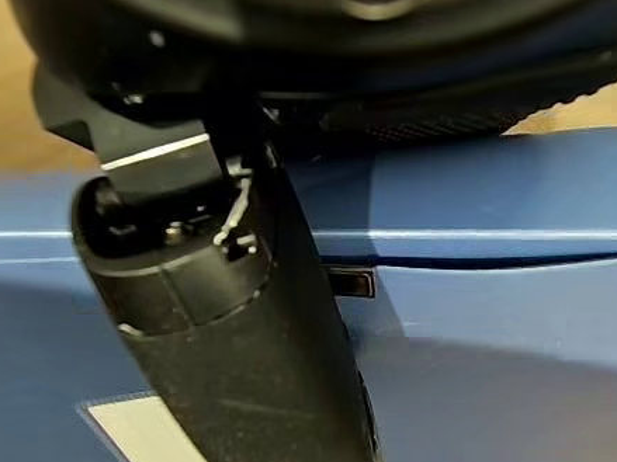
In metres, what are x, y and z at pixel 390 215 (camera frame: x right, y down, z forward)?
(0.016, -0.003, 0.080)

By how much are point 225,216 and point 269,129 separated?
0.066ft

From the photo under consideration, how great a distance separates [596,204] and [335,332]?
0.184ft

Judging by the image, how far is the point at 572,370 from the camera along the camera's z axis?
11.3 cm

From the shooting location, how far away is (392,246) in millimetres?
78

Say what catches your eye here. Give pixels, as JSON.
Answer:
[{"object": "white label", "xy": [152, 459]}]

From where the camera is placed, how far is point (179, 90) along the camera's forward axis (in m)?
0.064

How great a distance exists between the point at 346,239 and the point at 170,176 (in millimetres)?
33

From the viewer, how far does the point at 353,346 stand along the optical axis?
87 mm

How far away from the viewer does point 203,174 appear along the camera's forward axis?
7.1 cm

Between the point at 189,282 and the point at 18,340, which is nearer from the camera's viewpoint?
the point at 189,282

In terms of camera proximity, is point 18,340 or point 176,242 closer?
point 176,242

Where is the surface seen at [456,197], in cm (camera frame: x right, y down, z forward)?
(2.9, -0.6, 8.0)

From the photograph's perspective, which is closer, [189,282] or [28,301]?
[189,282]

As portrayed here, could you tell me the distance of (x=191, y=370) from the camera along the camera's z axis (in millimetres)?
72

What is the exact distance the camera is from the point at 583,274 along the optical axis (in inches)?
3.38

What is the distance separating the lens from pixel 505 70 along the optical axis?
0.060 meters

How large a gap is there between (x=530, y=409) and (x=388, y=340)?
54 mm
